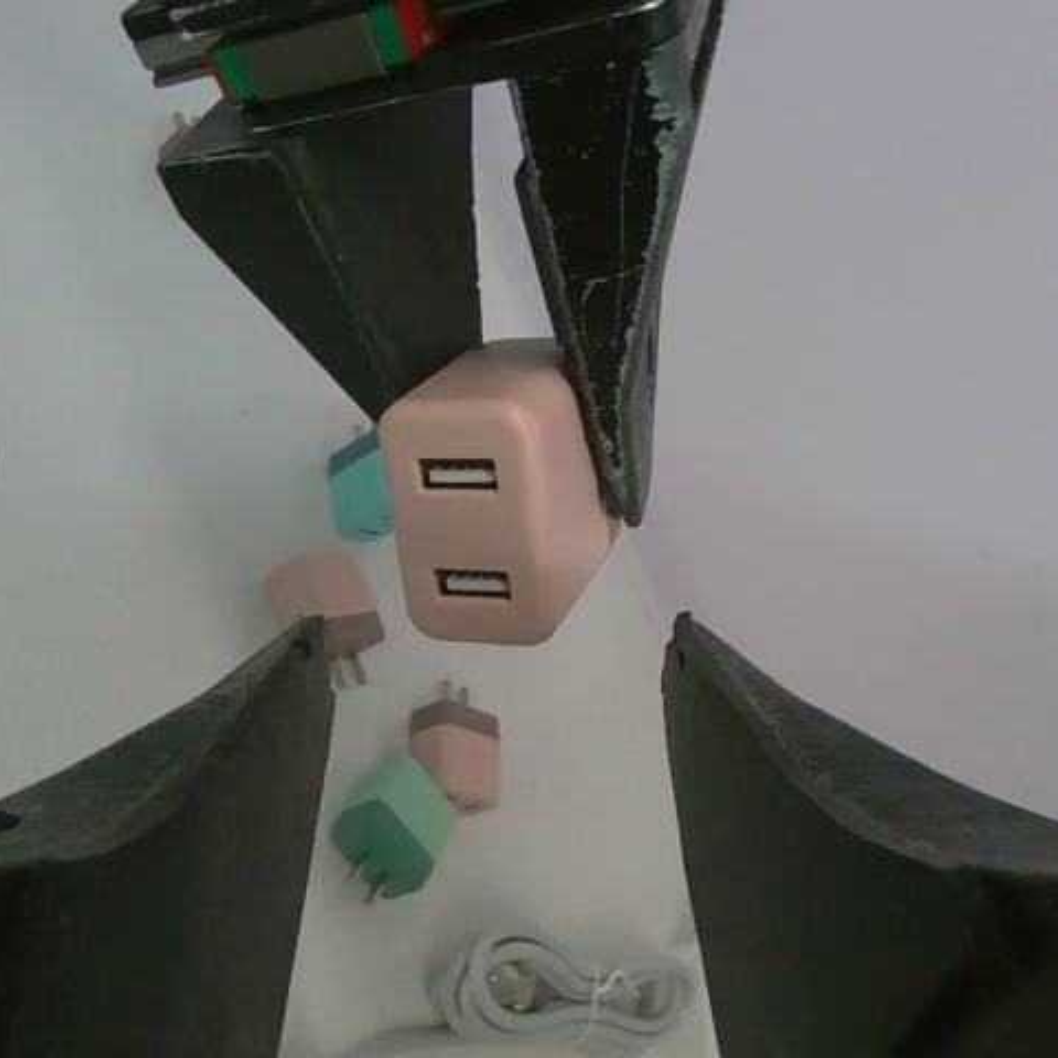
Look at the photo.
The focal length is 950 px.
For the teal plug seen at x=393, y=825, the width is 5.0 cm.
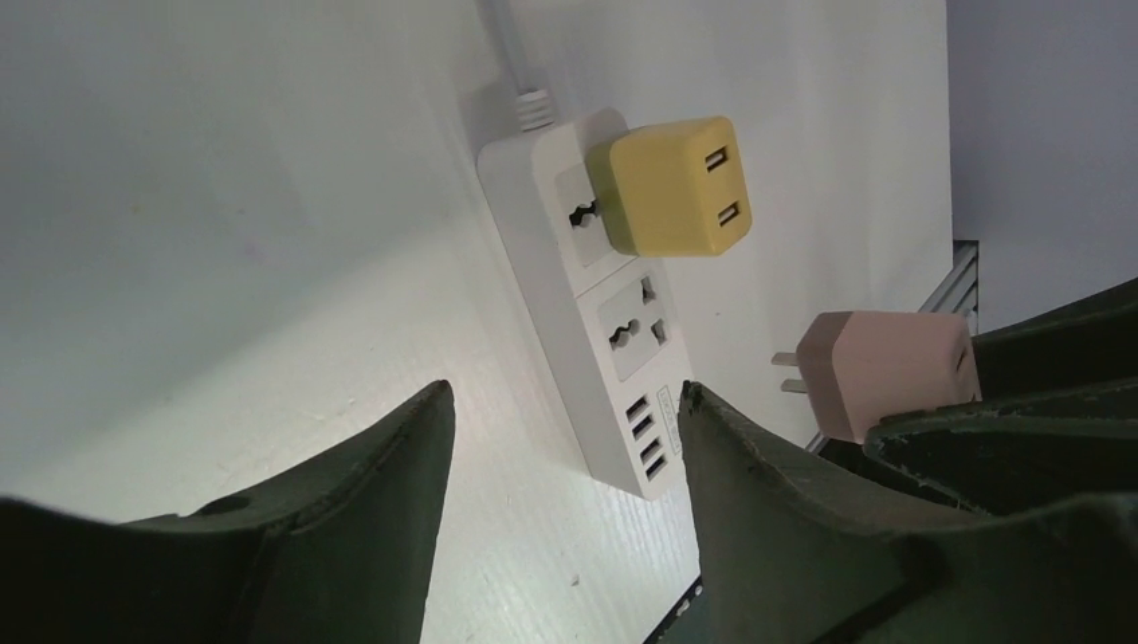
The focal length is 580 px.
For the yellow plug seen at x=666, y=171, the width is 4.8 cm.
